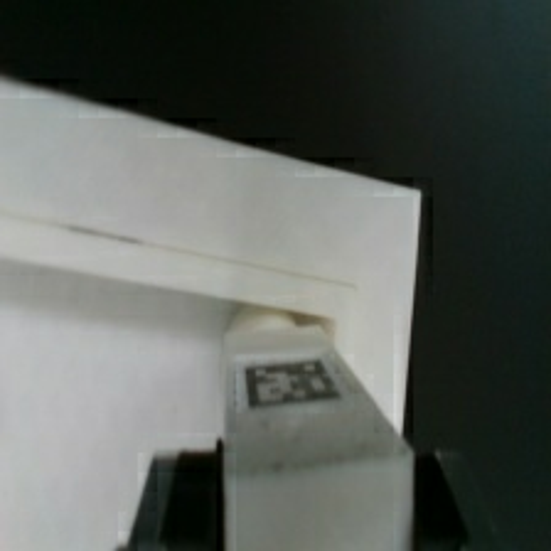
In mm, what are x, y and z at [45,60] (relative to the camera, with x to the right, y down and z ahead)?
(-81, -41, 134)

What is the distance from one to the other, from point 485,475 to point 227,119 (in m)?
0.14

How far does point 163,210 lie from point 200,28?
0.05 m

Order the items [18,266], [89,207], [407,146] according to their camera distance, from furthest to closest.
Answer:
[407,146]
[18,266]
[89,207]

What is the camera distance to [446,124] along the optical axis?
0.16m

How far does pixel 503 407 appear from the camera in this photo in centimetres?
17.3

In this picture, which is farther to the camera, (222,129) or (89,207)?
(222,129)

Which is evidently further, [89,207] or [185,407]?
[185,407]

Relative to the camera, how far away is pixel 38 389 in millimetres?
140

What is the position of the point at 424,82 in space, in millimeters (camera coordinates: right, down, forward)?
(58, -43, 157)

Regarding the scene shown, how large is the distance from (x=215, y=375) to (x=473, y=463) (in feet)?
0.38

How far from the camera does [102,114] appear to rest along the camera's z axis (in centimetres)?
11.2

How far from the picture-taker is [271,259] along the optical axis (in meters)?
0.12

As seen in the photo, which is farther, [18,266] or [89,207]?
[18,266]

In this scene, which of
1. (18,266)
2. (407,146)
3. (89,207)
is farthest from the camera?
(407,146)

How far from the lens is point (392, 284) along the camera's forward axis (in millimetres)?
130

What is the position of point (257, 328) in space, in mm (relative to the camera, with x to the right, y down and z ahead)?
(-8, 11, 131)

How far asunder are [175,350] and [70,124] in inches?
2.25

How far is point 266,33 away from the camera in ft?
0.48

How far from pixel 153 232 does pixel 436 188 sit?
4.42 inches

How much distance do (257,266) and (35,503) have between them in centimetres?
9.8

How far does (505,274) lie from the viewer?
169 millimetres

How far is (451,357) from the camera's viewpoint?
0.17m
